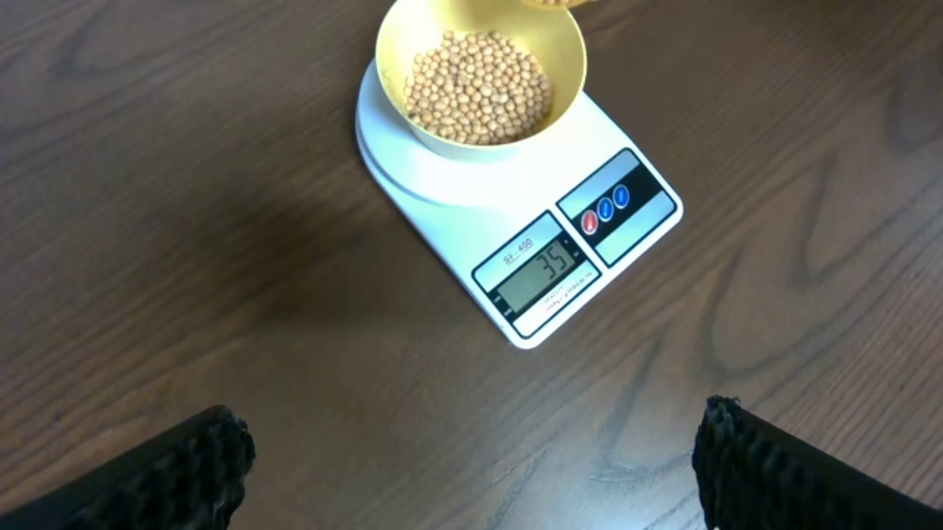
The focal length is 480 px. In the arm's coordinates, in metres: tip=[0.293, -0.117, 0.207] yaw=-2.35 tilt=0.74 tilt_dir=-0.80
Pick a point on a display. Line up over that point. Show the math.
Display: pixel (545, 270)
Spot straight below the gripper: (463, 414)
Offset right in the image ≈ 0.050 m
Offset up in the image ≈ 0.089 m
Image right, in the arm's axes = (cos(yaw), sin(yaw)) = (cos(-2.35), sin(-2.35)) = (-0.703, -0.711)
Image up, in the arm's axes = (-sin(yaw), cos(yaw)) = (0.711, -0.703)
Move = offset right × image right + offset up × image up = 0.050 × (-0.703, -0.711) + 0.089 × (0.711, -0.703) = (0.028, -0.098) m
New position = tip + move = (0.293, -0.117) + (0.028, -0.098) = (0.321, -0.215) m
Distance to move = √(0.028² + (-0.098)²) = 0.102 m
Lined up to begin with (within 0.02 m)? 0.102 ≥ 0.02, so no
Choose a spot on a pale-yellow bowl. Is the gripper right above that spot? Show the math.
Pale-yellow bowl: pixel (541, 30)
Spot straight below the gripper: (463, 414)
Offset right in the image ≈ 0.043 m
Offset up in the image ≈ 0.231 m
Image right, in the arm's axes = (cos(yaw), sin(yaw)) = (cos(-2.35), sin(-2.35)) = (-0.703, -0.711)
Image up, in the arm's axes = (-sin(yaw), cos(yaw)) = (0.711, -0.703)
Move = offset right × image right + offset up × image up = 0.043 × (-0.703, -0.711) + 0.231 × (0.711, -0.703) = (0.134, -0.193) m
New position = tip + move = (0.293, -0.117) + (0.134, -0.193) = (0.427, -0.310) m
Distance to move = √(0.134² + (-0.193)²) = 0.235 m
Lined up (within 0.02 m)? 0.235 ≥ 0.02, so no
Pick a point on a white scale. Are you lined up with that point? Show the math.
White scale: pixel (538, 221)
Spot straight below the gripper: (463, 414)
Offset right in the image ≈ 0.045 m
Offset up in the image ≈ 0.121 m
Image right, in the arm's axes = (cos(yaw), sin(yaw)) = (cos(-2.35), sin(-2.35)) = (-0.703, -0.711)
Image up, in the arm's axes = (-sin(yaw), cos(yaw)) = (0.711, -0.703)
Move = offset right × image right + offset up × image up = 0.045 × (-0.703, -0.711) + 0.121 × (0.711, -0.703) = (0.054, -0.117) m
New position = tip + move = (0.293, -0.117) + (0.054, -0.117) = (0.347, -0.234) m
Distance to move = √(0.054² + (-0.117)²) = 0.129 m
Lined up (within 0.02 m)? 0.129 ≥ 0.02, so no
